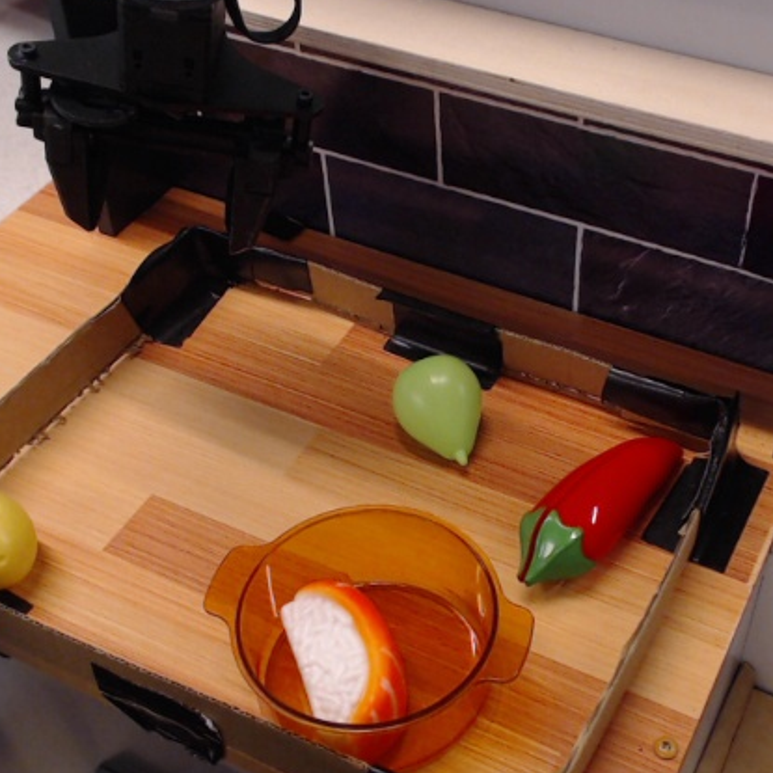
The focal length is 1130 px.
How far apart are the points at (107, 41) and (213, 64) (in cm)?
4.3
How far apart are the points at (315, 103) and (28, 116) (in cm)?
9.8
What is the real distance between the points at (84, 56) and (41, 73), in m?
0.016
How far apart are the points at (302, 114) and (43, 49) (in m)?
0.088
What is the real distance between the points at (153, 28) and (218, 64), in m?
0.040
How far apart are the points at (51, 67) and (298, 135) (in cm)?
8.3
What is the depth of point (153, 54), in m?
0.362
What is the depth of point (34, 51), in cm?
37.7
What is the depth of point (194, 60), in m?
0.364
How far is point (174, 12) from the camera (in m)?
0.350
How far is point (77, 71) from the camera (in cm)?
37.6
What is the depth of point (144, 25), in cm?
35.4
